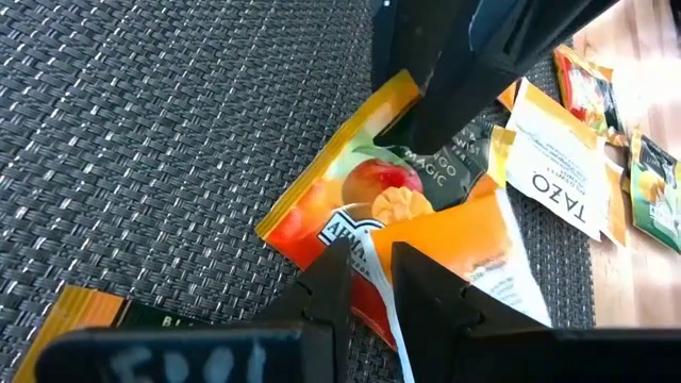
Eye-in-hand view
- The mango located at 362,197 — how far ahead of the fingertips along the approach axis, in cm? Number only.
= 0.9
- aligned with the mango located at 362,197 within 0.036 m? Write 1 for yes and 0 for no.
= 1
